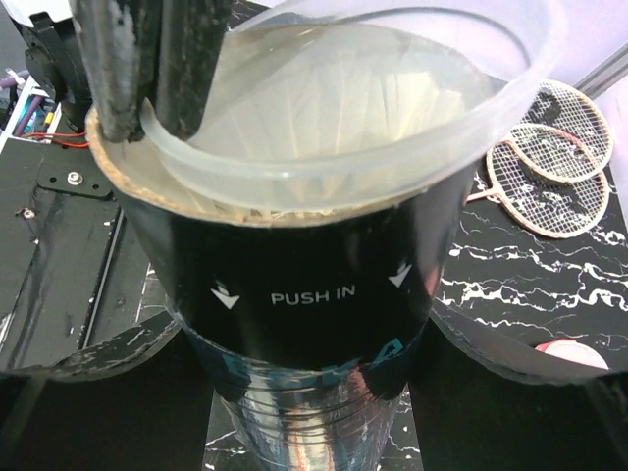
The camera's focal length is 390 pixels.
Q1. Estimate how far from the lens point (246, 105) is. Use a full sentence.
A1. The camera sees point (246, 105) at a depth of 8.4 centimetres.

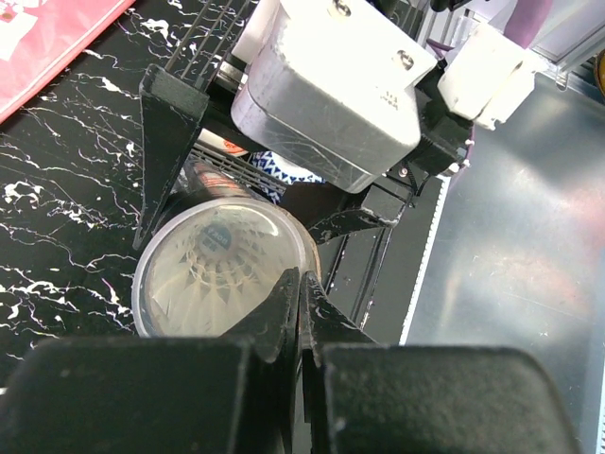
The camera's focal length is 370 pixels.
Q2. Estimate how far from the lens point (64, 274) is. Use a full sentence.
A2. The camera sees point (64, 274) at a depth of 45.0 centimetres.

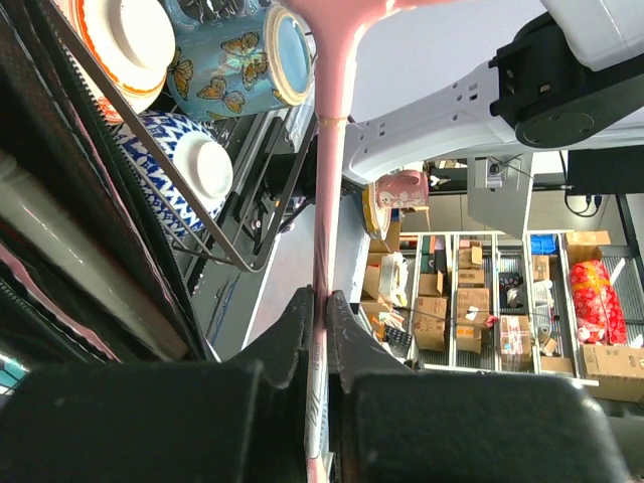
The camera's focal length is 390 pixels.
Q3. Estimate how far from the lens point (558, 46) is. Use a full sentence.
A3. The camera sees point (558, 46) at a depth of 30.3 centimetres.

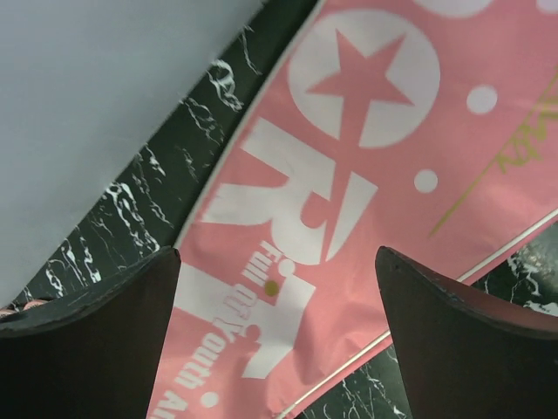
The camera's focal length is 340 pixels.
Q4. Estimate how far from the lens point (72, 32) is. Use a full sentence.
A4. The camera sees point (72, 32) at a depth of 22.0 centimetres.

